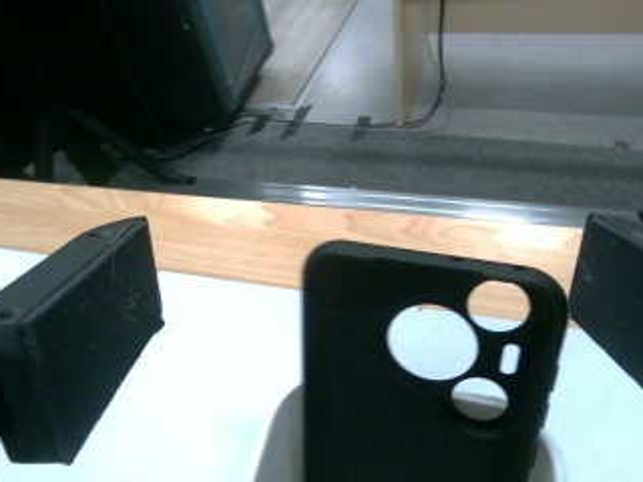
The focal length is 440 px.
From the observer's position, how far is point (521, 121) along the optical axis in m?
1.461

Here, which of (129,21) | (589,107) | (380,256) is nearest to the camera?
(380,256)

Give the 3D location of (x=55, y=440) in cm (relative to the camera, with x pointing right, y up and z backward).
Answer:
(-3.9, -2.9, -6.5)

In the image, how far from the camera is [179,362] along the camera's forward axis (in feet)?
0.945

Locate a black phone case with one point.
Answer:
(431, 400)

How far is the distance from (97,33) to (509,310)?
127.6 centimetres

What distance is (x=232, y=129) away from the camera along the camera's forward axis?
167.9 centimetres

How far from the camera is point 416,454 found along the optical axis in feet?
0.480

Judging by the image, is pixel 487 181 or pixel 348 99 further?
pixel 348 99

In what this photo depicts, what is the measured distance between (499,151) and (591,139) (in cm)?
28.9

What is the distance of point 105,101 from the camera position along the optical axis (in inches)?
52.94

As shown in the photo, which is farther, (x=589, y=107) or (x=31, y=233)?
(x=589, y=107)

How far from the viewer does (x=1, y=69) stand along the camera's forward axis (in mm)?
1228

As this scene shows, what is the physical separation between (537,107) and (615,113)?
0.789 ft

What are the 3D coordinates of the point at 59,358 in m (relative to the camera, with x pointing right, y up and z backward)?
(-0.039, -0.017, -0.065)

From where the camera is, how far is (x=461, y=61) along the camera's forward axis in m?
1.791

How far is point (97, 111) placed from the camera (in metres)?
1.383

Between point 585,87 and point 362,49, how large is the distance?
0.946 metres
